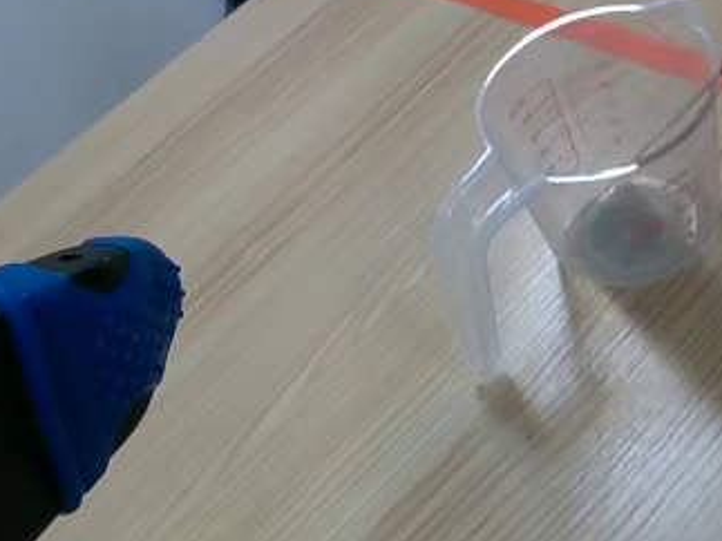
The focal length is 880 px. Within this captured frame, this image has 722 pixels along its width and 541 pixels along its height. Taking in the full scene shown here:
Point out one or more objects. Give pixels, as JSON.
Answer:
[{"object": "clear measuring cup", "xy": [597, 144]}]

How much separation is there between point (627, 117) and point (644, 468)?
155 mm

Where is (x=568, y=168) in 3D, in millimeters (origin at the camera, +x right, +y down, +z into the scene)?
(95, -46, 391)

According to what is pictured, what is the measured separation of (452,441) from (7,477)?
277 millimetres

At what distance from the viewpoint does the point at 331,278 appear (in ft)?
1.442

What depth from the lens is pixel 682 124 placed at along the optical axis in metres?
0.290

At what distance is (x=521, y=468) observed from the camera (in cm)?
33.3

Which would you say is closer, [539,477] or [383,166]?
[539,477]

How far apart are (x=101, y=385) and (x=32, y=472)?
12mm

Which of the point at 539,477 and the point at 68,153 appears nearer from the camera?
the point at 539,477

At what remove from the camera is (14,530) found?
0.303ft

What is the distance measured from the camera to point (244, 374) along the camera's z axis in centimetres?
42.4

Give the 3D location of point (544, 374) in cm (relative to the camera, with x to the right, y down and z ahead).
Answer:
(7.5, 4.2, 35.5)

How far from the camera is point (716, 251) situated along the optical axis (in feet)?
1.165

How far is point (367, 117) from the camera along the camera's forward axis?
0.510 meters

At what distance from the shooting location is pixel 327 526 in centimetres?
35.4

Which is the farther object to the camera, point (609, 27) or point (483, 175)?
point (609, 27)

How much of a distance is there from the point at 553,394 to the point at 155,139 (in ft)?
1.138
